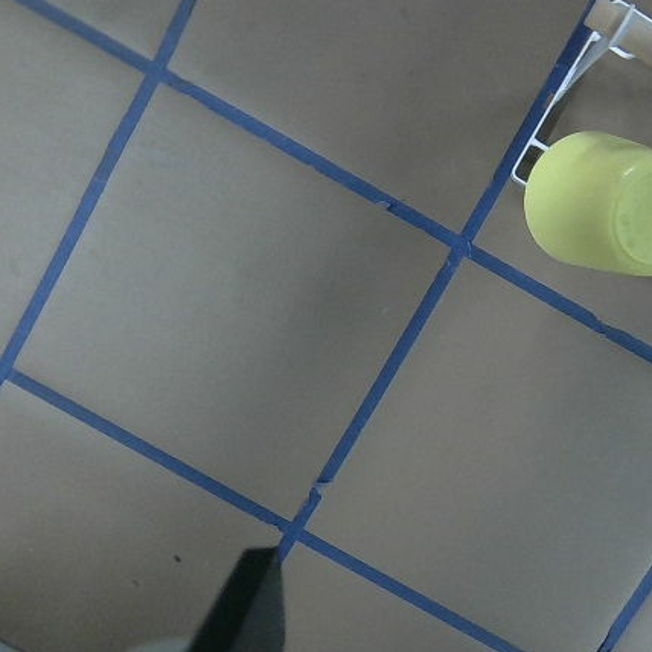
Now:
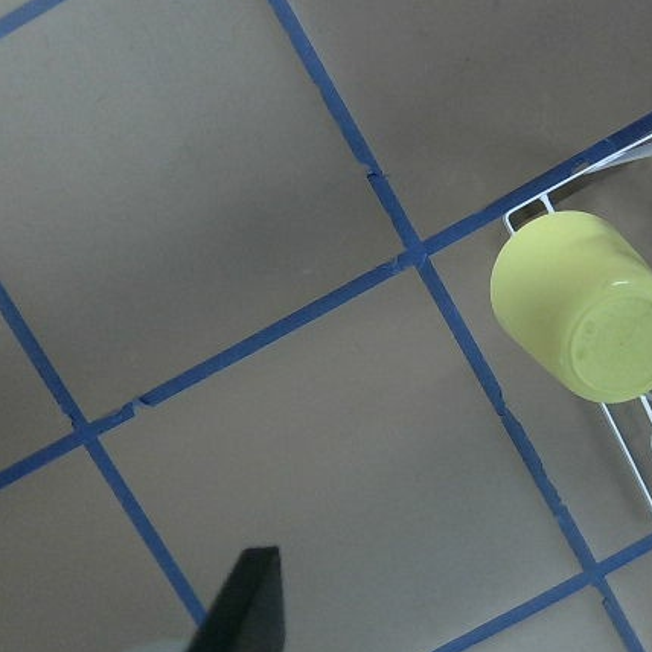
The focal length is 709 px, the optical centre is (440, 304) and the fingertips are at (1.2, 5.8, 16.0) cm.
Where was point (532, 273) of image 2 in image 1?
[558, 205]
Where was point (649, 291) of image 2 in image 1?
out of view
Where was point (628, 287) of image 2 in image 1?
[636, 171]
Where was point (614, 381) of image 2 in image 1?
out of view
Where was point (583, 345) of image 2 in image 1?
[628, 235]
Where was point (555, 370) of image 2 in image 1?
[620, 268]
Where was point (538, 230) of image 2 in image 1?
[544, 169]
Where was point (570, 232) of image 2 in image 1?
[569, 155]
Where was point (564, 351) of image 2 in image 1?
[617, 249]
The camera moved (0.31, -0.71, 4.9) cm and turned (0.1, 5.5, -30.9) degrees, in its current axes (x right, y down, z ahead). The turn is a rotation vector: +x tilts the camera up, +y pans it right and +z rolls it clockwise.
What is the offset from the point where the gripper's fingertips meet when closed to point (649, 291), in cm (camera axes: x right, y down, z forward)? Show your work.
Same point in image 1: out of view, so can't triangulate
Depth by eye: about 28.6 cm
Right of the camera = (x - centre x) * depth / focal length = (649 - 440) * 28.6 / 709 = 8.4 cm
Down from the camera = (y - centre y) * depth / focal length = (291 - 304) * 28.6 / 709 = -0.5 cm
From the fingertips = (right, down, depth) - fingertips = (8.4, -0.5, 28.6) - (1.2, 5.8, 16.0) = (7.2, -6.3, 12.6) cm
Would closing now pinch that exact spot? no
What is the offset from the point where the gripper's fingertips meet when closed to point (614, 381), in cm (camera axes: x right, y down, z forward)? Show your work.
Same point in image 1: out of view, so can't triangulate
Depth by eye: about 29.5 cm
Right of the camera = (x - centre x) * depth / focal length = (614 - 440) * 29.5 / 709 = 7.2 cm
Down from the camera = (y - centre y) * depth / focal length = (381 - 304) * 29.5 / 709 = 3.2 cm
From the fingertips = (right, down, depth) - fingertips = (7.2, 3.2, 29.5) - (1.2, 5.8, 16.0) = (6.0, -2.6, 13.5) cm
Would closing now pinch that exact spot? no
